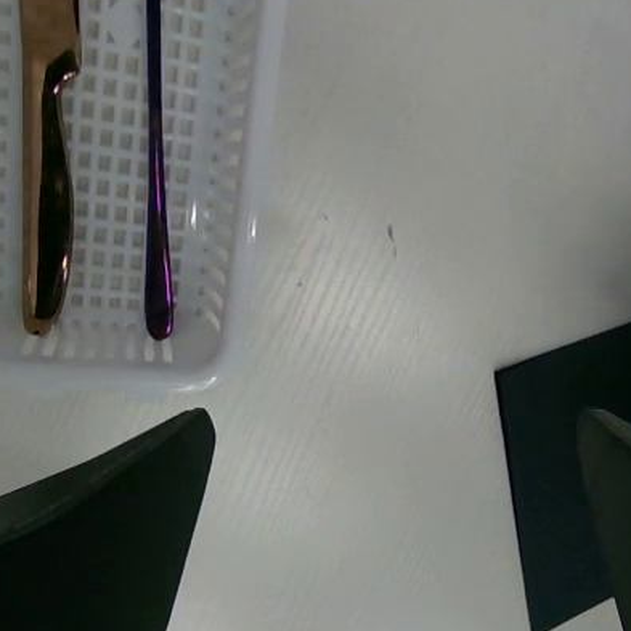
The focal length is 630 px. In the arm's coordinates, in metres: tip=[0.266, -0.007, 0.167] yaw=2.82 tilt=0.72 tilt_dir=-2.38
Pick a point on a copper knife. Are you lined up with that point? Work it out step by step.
Copper knife: pixel (45, 146)
Where the gripper would land, going straight down: (267, 303)
Gap right in the picture ~ -0.081 m
Gap up in the picture ~ 0.069 m
Picture right, in the arm's axes = (cos(yaw), sin(yaw)) = (cos(2.82), sin(2.82)) = (-0.949, 0.316)
Picture up, in the arm's axes = (-sin(yaw), cos(yaw)) = (-0.316, -0.949)
Move = gap right * picture right + gap up * picture up = -0.081 * (-0.949, 0.316) + 0.069 * (-0.316, -0.949) = (0.055, -0.091) m
Target = tip + move = (0.266, -0.007) + (0.055, -0.091) = (0.321, -0.098) m
Distance to move = sqrt(0.055**2 + (-0.091)**2) = 0.106 m
Lined up (within 0.02 m)? 0.106 >= 0.02, so no
